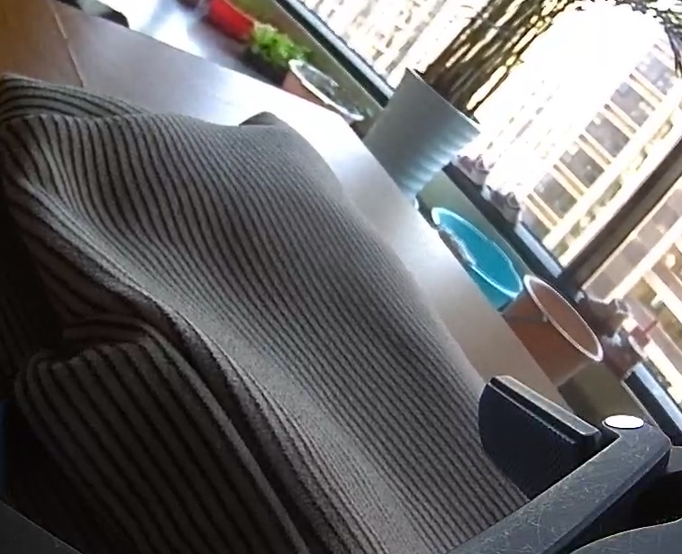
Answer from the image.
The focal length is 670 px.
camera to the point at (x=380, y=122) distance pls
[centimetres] ~207.6 centimetres
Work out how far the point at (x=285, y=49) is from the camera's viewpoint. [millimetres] ~2556 millimetres
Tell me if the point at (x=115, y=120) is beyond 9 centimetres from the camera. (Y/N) Y
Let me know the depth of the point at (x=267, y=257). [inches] ~7.4 inches
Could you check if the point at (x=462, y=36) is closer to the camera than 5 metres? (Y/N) Y
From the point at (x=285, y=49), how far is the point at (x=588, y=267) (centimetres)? ~142.2 centimetres
